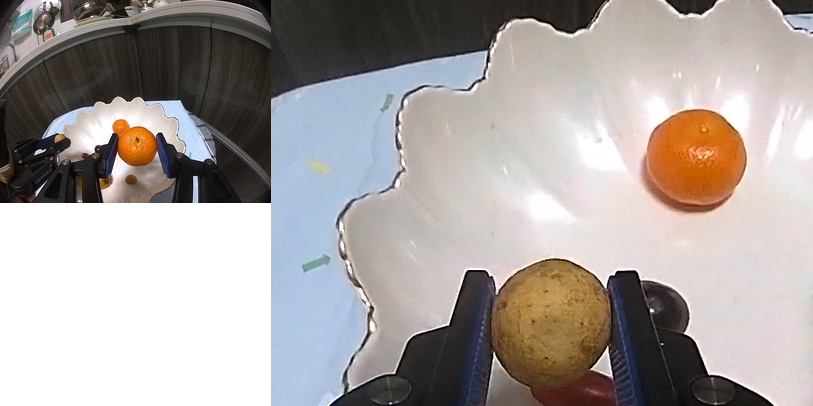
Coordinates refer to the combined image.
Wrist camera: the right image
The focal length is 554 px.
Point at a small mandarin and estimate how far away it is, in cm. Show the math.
Pixel: (697, 158)
Edge pixels: (658, 196), (730, 124)
Span in pixels = √((730 - 658)² + (196 - 124)²) = 102 px
Physical span ≈ 4.5 cm
Distance from the camera = focal length × physical span / span in pixels = 554 × 4.5 / 102 = 24.4 cm
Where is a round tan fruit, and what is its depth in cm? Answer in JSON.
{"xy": [550, 323], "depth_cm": 10.1}
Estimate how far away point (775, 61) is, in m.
0.263
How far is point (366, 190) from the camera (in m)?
0.272
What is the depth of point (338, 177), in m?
0.279
